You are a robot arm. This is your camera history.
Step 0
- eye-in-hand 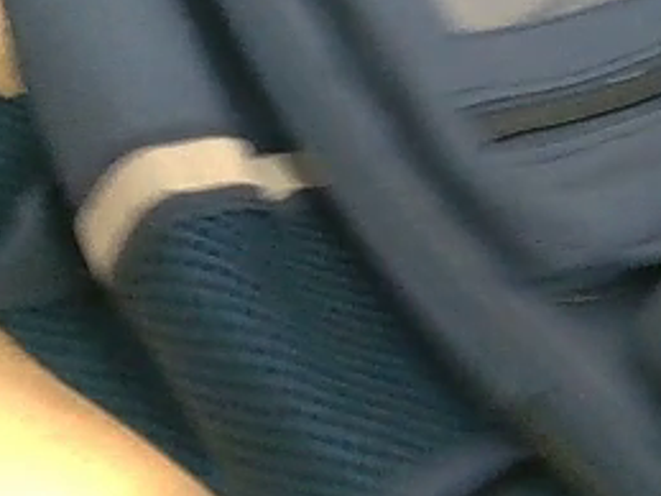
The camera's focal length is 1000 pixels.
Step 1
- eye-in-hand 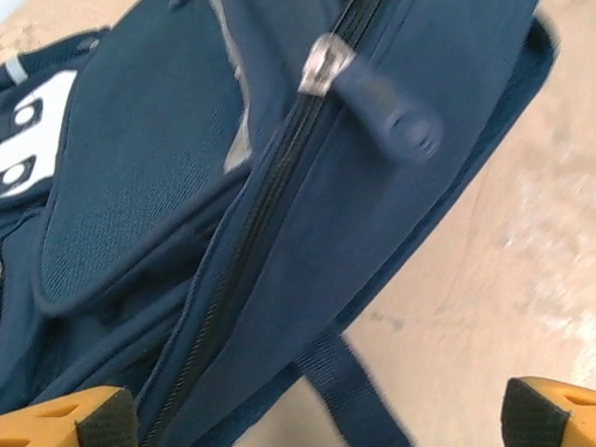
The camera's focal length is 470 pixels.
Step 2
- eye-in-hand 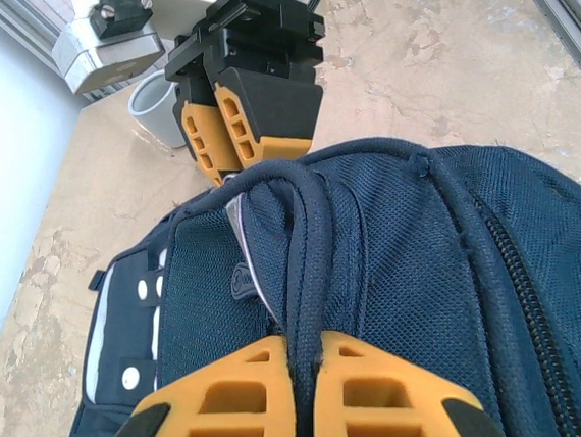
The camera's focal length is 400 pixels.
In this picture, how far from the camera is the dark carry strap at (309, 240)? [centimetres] 9.4
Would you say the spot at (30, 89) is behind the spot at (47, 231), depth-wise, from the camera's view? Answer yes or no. Yes.
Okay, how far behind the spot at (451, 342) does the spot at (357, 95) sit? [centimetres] 33.9
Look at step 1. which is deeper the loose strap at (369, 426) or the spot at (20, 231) spot at (20, 231)
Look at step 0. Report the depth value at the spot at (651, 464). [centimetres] 16.3
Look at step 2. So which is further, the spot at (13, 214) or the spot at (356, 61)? spot at (13, 214)
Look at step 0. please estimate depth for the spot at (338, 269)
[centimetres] 18.8
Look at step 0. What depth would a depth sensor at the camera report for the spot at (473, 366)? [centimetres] 17.6
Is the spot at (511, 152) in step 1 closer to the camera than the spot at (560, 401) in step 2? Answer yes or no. No.
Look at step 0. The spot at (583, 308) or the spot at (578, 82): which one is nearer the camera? spot at (583, 308)
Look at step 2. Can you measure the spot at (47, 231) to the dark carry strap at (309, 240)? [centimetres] 61.1
